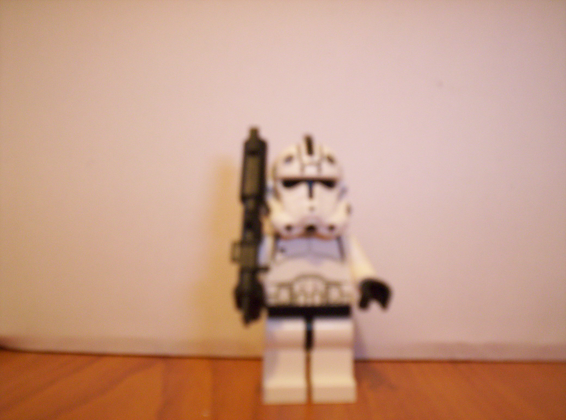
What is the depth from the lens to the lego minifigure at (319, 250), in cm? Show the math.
Edges: (308, 134), (306, 401)
Physical span across the view ≈ 4.7 cm
Span in the image = √((308 - 306)² + (401 - 134)²) = 267 px
Focal length ≈ 600 px
Distance = focal length · physical span / span in the image = 600 · 4.7 / 267 = 10.6 cm
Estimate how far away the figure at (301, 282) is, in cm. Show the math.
Edges: (306, 135), (315, 402)
Physical span across the view ≈ 4.7 cm
Span in the image = √((315 - 306)² + (402 - 135)²) = 267 px
Distance = focal length · physical span / span in the image = 600 · 4.7 / 267 = 10.6 cm
